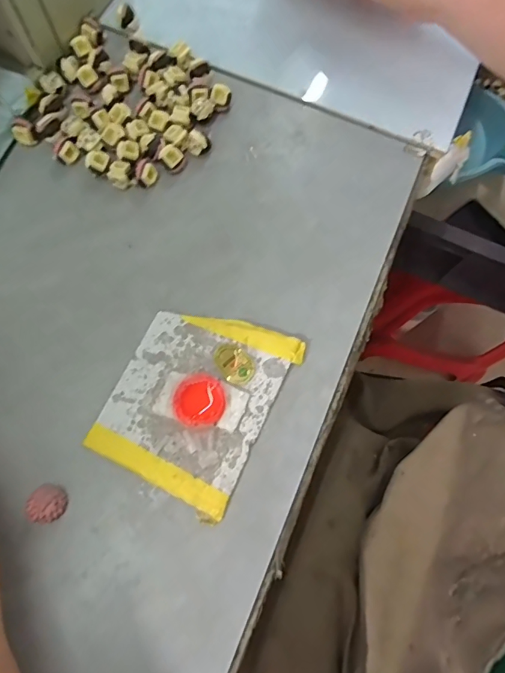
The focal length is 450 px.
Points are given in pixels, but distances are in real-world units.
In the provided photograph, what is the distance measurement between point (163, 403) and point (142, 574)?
3.69 inches

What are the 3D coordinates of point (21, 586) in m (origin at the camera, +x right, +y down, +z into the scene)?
(-0.122, 0.132, 0.236)

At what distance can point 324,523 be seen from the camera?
1.127 ft

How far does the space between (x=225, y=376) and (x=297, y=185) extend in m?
0.14

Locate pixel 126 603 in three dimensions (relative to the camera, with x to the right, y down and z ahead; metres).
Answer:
(-0.068, 0.144, 0.241)

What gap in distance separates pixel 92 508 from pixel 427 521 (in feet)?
0.71

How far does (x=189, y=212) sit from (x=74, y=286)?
90 millimetres

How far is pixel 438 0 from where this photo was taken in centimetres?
29.6

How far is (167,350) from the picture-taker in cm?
27.7

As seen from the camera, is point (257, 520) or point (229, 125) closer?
point (257, 520)

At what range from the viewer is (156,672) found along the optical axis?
0.767 ft

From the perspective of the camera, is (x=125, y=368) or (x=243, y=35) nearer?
(x=125, y=368)

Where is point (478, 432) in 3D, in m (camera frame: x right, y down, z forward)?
(0.146, 0.062, 0.289)

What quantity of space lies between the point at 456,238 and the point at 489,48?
248mm

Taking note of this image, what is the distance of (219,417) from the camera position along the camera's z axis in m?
0.27

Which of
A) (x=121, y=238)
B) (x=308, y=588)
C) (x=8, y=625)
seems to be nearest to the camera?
(x=8, y=625)

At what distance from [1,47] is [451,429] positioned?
415mm

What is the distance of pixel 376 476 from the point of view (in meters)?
0.38

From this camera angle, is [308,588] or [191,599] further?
[308,588]

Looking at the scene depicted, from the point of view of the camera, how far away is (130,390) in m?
0.27

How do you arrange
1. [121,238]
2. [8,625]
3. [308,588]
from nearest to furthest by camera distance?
[8,625], [121,238], [308,588]

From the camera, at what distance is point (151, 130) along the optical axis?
0.31 meters

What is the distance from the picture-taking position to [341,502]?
13.65 inches
